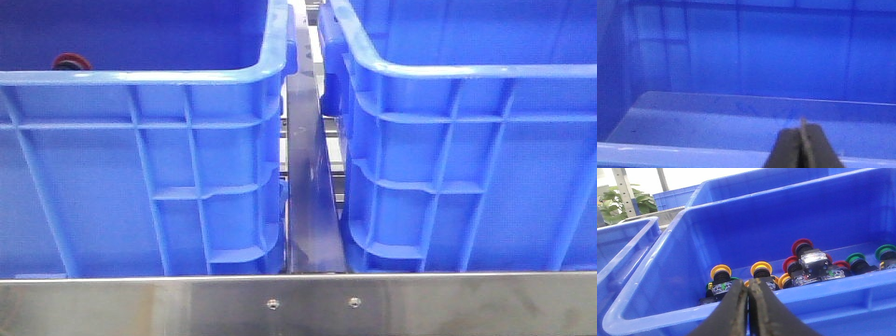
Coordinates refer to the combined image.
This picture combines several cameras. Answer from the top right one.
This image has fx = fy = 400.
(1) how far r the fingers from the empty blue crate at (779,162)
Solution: Approx. 27 mm.
